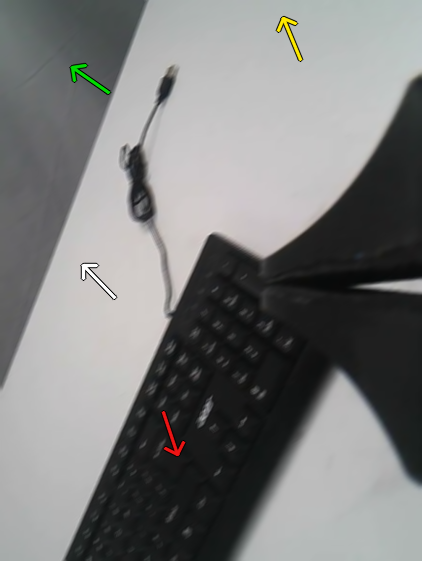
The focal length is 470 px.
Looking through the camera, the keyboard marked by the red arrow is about 344mm away.
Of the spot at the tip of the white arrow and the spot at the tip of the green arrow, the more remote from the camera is the spot at the tip of the green arrow.
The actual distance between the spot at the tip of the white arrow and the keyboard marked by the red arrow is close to 323mm.
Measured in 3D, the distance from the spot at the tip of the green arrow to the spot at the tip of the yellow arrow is 758mm.
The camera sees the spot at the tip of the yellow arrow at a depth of 412mm.
